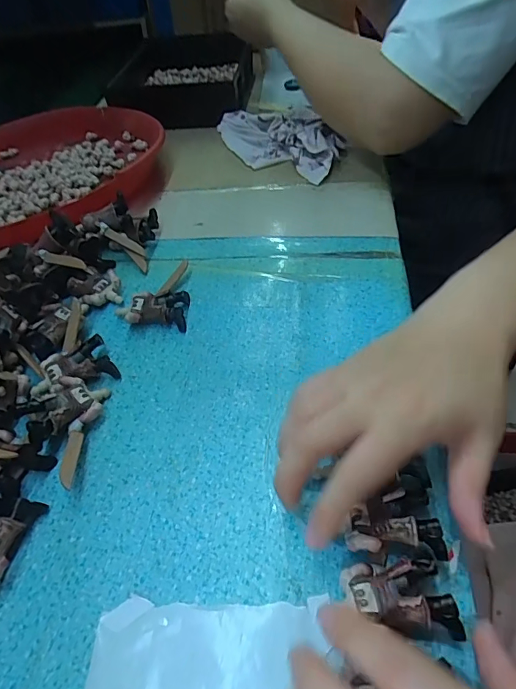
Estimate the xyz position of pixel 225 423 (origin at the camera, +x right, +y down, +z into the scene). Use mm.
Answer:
(-22, 53, 291)

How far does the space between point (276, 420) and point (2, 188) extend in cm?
43.4

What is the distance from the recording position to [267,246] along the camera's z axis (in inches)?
16.29

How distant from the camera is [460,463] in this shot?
8.52 inches

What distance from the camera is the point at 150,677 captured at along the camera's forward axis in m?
0.201

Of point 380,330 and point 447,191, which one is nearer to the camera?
point 380,330

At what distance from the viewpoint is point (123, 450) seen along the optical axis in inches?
11.09

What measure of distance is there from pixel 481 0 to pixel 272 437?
0.399 meters

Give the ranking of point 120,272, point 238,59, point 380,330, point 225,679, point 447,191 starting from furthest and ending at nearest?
point 238,59 > point 447,191 > point 120,272 > point 380,330 > point 225,679

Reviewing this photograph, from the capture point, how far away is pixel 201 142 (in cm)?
55.7

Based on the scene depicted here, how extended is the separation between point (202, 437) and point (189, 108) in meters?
0.459

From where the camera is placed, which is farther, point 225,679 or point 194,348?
point 194,348

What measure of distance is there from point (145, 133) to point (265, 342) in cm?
36.3

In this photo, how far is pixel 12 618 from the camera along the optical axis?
0.222m

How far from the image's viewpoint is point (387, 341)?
9.67 inches

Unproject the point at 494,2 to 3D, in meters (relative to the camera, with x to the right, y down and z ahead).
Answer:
(0.200, -0.289, 0.365)

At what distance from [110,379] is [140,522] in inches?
4.34

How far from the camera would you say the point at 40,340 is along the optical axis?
1.074 ft

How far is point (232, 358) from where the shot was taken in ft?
1.068

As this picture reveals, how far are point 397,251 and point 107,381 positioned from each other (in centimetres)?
27.4

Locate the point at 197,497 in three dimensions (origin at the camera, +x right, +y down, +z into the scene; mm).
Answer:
(-36, 91, 259)

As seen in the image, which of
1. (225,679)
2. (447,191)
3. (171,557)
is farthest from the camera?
(447,191)

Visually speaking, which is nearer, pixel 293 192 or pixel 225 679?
pixel 225 679
